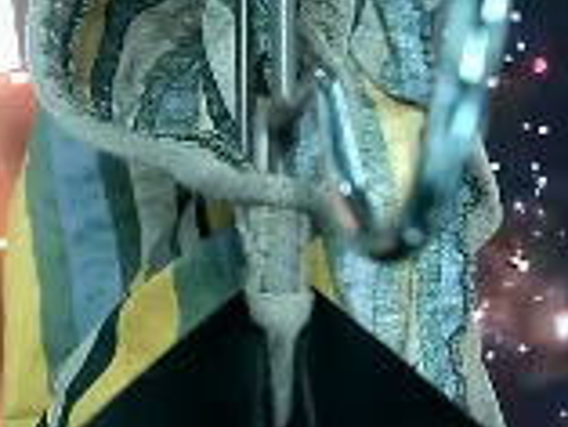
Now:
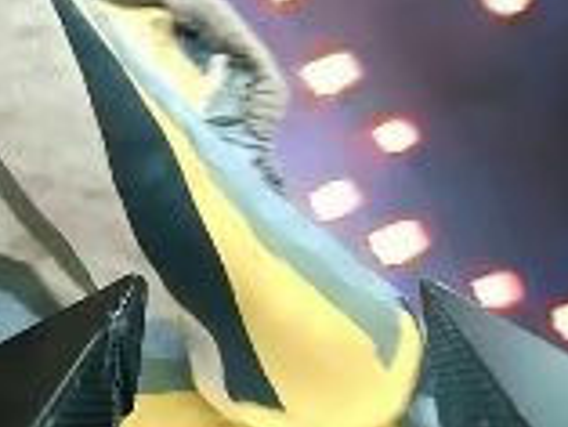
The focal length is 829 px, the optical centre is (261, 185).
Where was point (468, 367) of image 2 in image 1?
on the gripper
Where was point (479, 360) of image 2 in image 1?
on the gripper
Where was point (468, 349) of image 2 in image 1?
on the gripper
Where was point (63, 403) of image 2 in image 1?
on the gripper
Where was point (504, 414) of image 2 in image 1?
on the gripper
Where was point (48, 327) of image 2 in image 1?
on the gripper
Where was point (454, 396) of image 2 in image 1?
on the gripper
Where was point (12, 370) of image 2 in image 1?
on the gripper
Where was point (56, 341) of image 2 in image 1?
on the gripper
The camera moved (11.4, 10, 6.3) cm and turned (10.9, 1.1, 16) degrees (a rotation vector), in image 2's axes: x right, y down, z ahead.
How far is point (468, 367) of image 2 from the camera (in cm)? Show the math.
Match in image 1: it moves with the camera, so can't triangulate
Depth by eye ≈ 16.8 cm
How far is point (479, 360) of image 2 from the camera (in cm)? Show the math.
Match in image 1: it moves with the camera, so can't triangulate
Depth by eye ≈ 16.2 cm
